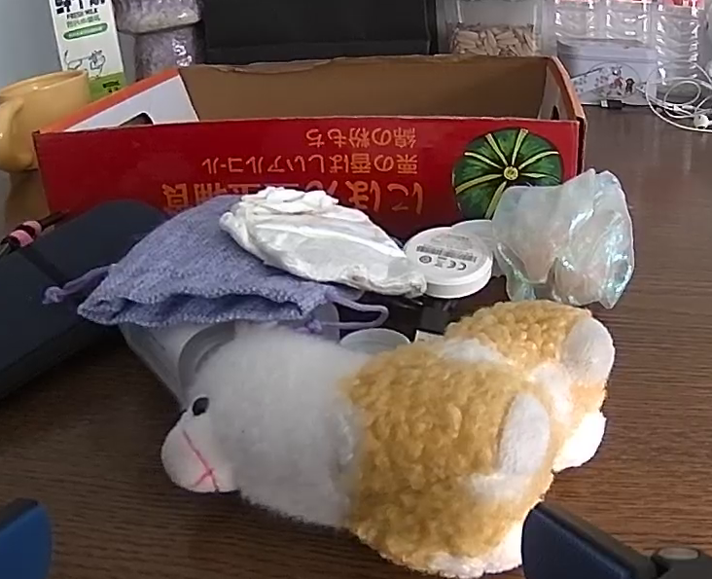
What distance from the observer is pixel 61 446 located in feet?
0.834

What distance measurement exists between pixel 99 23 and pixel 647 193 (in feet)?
2.049

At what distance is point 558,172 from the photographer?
14.59 inches

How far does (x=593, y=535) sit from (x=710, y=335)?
23.3 cm

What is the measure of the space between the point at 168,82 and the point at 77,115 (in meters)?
0.146

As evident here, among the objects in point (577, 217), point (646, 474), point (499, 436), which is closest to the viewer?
point (499, 436)

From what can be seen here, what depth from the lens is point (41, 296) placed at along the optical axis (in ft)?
0.979

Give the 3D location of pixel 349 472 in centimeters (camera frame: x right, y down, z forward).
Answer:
(-0.1, 4.6, 18.0)

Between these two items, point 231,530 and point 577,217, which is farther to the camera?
point 577,217

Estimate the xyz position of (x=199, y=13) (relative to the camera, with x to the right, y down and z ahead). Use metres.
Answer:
(-0.178, -0.328, 0.796)

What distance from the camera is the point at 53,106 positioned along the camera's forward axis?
606 mm

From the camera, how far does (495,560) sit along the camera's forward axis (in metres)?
0.179

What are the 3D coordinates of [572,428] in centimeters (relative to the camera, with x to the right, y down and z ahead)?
(6.1, 3.8, 19.4)

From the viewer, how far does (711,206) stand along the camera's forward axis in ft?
1.467

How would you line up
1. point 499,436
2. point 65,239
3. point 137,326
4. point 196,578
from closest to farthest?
point 499,436 → point 196,578 → point 137,326 → point 65,239

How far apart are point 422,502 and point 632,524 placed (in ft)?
0.268

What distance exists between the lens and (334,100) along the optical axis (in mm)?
605

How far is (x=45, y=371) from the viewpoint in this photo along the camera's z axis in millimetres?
290

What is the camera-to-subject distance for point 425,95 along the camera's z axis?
588mm

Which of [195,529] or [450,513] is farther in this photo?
[195,529]

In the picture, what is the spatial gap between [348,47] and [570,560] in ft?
2.403

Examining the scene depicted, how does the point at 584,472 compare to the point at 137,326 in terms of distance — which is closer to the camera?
the point at 584,472

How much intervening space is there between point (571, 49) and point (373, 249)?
536mm
